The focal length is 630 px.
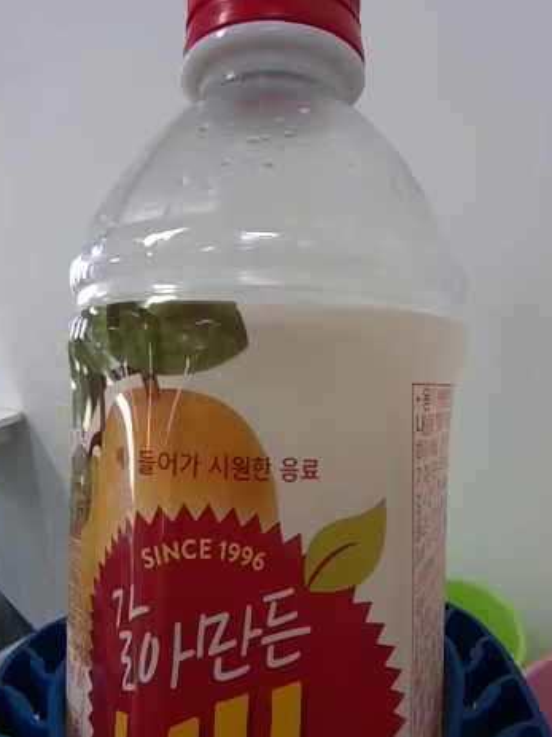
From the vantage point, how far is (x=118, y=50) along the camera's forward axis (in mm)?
766

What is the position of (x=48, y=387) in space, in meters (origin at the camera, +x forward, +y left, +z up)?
(1.352, 0.498, -0.042)

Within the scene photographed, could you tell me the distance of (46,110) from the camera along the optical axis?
0.946m

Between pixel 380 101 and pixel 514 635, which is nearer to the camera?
pixel 514 635

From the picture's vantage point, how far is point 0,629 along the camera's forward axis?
2363 mm

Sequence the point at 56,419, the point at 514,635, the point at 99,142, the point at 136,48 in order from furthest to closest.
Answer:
the point at 56,419 > the point at 99,142 > the point at 136,48 > the point at 514,635

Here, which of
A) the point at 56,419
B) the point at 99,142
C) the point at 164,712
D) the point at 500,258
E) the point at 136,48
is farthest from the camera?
the point at 56,419

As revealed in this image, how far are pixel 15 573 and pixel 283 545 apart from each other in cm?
248.3

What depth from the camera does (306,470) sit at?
0.261ft

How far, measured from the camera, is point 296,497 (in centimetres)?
7.9

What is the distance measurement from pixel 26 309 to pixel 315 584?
1.277 metres

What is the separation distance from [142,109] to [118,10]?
0.354 ft

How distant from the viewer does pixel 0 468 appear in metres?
1.908

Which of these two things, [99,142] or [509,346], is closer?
[509,346]

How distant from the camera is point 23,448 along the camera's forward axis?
1.669 metres

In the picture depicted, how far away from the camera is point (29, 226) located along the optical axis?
111.8 centimetres

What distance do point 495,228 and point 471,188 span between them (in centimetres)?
3.4

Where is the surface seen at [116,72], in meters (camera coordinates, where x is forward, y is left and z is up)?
(0.785, 0.196, 0.364)

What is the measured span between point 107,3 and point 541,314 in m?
0.631

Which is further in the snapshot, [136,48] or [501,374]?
[136,48]

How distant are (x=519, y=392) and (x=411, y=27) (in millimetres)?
276

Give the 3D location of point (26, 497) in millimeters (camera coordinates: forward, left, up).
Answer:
(1809, 742, -383)

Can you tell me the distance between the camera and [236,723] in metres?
0.075
